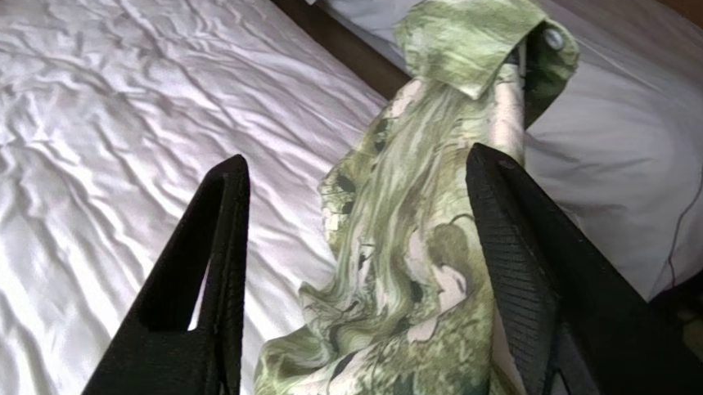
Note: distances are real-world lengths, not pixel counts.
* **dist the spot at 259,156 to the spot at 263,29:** 374 millimetres
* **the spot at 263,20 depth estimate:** 1023 millimetres
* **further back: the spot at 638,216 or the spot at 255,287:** the spot at 638,216
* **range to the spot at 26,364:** 431 millimetres
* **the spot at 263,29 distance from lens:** 993 millimetres
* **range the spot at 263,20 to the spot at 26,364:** 778 millimetres
